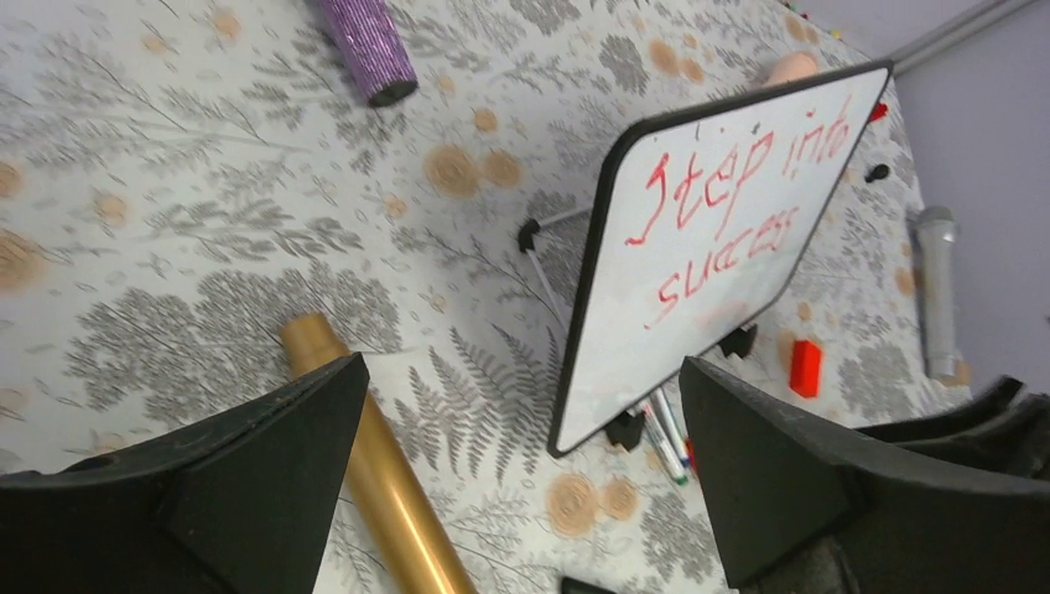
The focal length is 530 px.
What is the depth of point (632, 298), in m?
0.278
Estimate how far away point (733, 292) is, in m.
0.393
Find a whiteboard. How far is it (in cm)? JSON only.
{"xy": [723, 170], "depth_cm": 27.2}
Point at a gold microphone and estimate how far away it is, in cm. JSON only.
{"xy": [425, 566], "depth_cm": 26.2}
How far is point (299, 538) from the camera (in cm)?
10.6
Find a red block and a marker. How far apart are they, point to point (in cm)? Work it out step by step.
Red block: pixel (807, 355), depth ≈ 50.5 cm
Marker: pixel (661, 405), depth ≈ 39.8 cm
Offset in the image plane ≈ 16.9 cm
Depth offset = 50.5 - 39.8 = 10.7 cm
Total distance = √(offset in the image plane² + depth offset²) = √(16.9² + 10.7²) = 20.0 cm
